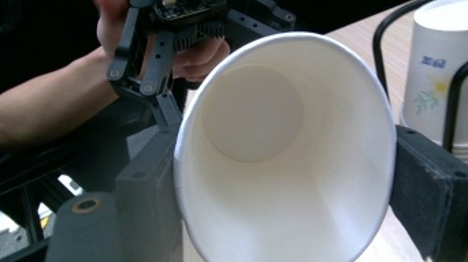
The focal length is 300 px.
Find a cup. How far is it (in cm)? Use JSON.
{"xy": [286, 145], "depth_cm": 15.5}
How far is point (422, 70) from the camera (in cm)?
19.0
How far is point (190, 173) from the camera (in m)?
0.087
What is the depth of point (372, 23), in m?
0.507
